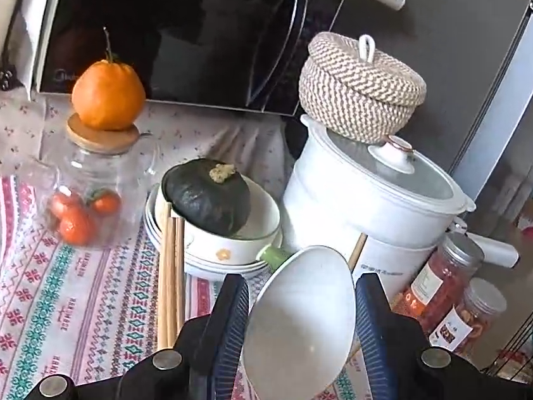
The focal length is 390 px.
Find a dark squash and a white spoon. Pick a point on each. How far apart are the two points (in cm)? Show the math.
Dark squash: pixel (204, 191), depth ≈ 41.6 cm
White spoon: pixel (299, 334), depth ≈ 12.4 cm
Gap across the image ≈ 11.5 cm
Depth gap = 41.6 - 12.4 = 29.2 cm
Distance = √(gap across the image² + depth gap²) = √(11.5² + 29.2²) = 31.4 cm
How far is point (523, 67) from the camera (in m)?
0.595
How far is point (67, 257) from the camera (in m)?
0.364
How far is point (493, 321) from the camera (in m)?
0.418
